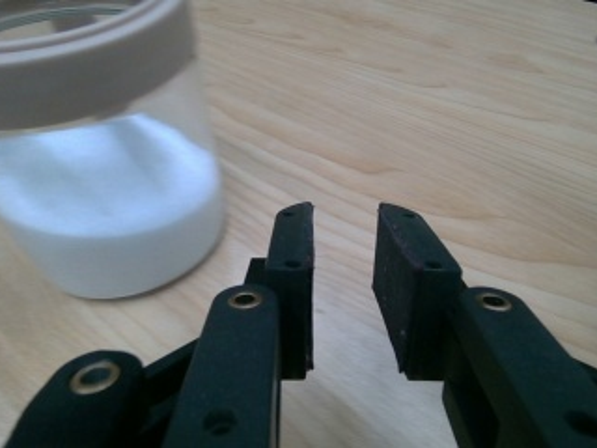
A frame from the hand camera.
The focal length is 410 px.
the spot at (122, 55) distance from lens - 95 millimeters
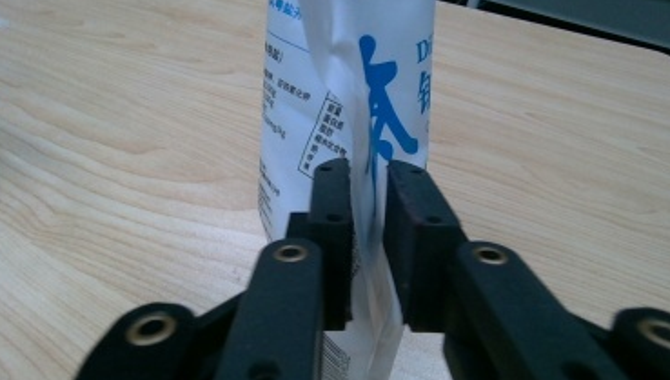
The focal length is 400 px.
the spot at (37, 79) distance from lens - 290 millimeters
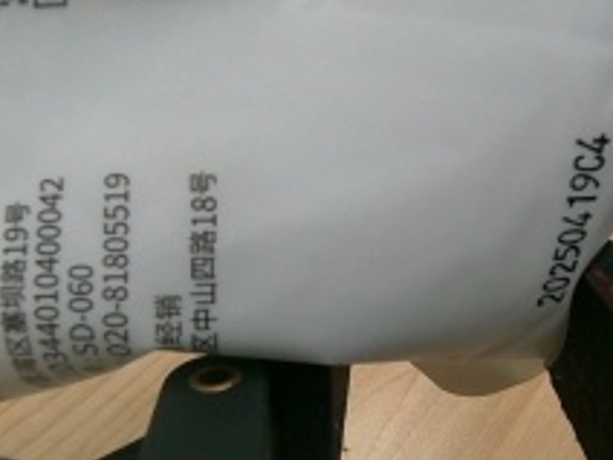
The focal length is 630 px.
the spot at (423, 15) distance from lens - 61 millimeters
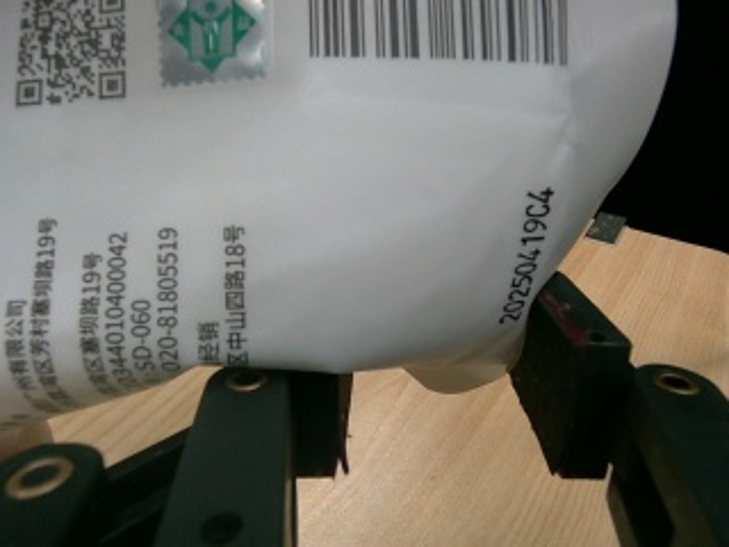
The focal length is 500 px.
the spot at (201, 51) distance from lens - 60 millimeters
